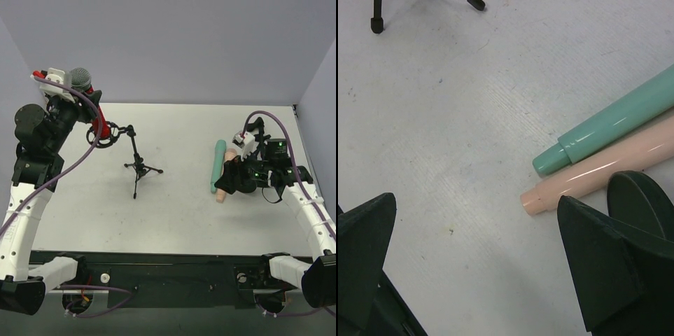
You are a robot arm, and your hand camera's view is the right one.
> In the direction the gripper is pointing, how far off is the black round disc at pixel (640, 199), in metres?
about 0.03 m
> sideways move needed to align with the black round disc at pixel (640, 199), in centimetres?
right by 12 cm
